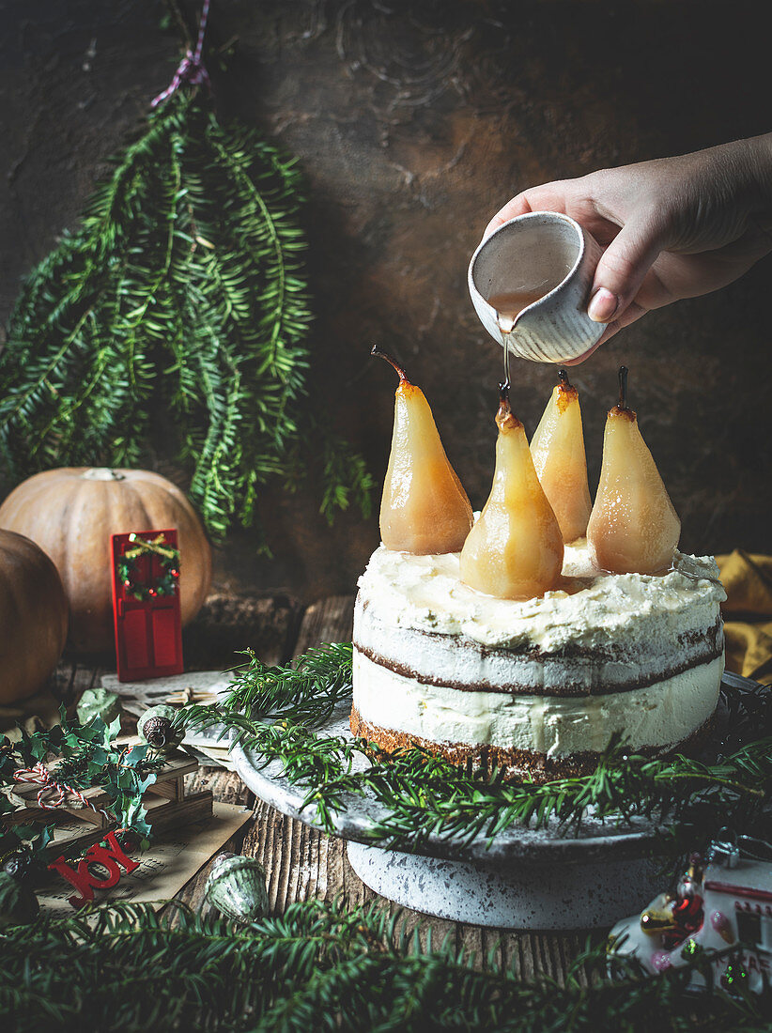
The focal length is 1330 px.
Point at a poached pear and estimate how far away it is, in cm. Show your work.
Position in the image: (421, 481)
Edges: (383, 352), (431, 553)
Span in the image = √((431 − 383)² + (553 − 352)²) = 207 px
True span ≈ 10.4 cm
Depth = focal length × true span ÷ span in the image = 1330 × 10.4 ÷ 207 = 66.8 cm
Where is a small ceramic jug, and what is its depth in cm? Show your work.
Position in the image: (542, 280)
Edges: (524, 215), (553, 362)
Span in the image = √((553 − 524)² + (362 − 215)²) = 150 px
True span ≈ 7.2 cm
Depth = focal length × true span ÷ span in the image = 1330 × 7.2 ÷ 150 = 63.8 cm
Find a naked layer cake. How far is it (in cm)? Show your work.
Position in the image: (536, 661)
Edges: (353, 664), (722, 661)
Span in the image = √((722 − 353)² + (664 − 661)²) = 369 px
True span ≈ 16.6 cm
Depth = focal length × true span ÷ span in the image = 1330 × 16.6 ÷ 369 = 59.8 cm
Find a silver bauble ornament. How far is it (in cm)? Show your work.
Position in the image: (238, 887)
Edges: (220, 855), (254, 920)
Span in the image = √((254 − 220)² + (920 − 855)²) = 73 px
True span ≈ 3.3 cm
Depth = focal length × true span ÷ span in the image = 1330 × 3.3 ÷ 73 = 60.1 cm
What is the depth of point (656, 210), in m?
0.663
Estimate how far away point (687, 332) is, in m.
1.010
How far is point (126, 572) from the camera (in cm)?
85.1
